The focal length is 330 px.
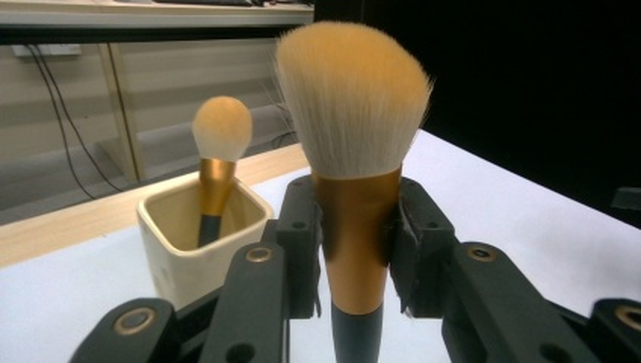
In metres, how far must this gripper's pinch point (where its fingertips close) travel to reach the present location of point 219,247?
0.134

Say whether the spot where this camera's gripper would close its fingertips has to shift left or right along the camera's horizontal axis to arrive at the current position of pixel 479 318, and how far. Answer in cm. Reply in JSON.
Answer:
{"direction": "right", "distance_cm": 1.8}

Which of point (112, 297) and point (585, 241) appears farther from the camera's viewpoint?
point (585, 241)

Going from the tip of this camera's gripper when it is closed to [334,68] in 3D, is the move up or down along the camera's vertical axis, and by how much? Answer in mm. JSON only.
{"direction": "up", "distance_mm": 32}

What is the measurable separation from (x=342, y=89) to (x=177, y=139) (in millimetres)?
1745

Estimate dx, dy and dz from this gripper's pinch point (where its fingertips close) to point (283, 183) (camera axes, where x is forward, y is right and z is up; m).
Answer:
(0.363, -0.064, 0.004)

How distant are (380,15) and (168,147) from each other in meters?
1.163

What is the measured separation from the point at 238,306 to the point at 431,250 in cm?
4.4

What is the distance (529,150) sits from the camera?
0.979 meters

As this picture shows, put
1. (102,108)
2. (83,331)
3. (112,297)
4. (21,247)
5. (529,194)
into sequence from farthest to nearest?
(102,108), (529,194), (21,247), (112,297), (83,331)

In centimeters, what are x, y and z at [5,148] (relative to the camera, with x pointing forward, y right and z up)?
(111.2, -107.7, 11.0)

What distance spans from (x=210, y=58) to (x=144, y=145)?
0.518 m

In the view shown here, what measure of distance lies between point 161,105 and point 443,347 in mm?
1480

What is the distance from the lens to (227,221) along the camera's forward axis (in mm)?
307

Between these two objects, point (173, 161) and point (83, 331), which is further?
point (173, 161)

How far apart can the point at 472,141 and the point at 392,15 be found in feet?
1.925

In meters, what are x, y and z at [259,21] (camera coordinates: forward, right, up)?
(1.226, -0.232, 0.599)

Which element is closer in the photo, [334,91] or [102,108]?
[334,91]

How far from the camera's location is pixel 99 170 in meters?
1.441

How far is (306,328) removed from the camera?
0.293 meters

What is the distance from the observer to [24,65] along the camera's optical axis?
3.420 feet

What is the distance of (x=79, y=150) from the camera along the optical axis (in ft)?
4.376

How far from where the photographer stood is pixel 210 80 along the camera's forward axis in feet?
5.041

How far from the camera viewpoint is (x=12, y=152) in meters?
1.130

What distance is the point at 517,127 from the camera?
99.1 centimetres

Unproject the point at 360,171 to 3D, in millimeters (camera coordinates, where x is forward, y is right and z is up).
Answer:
(80, 10, 2)

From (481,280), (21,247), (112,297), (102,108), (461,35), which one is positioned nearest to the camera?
(481,280)
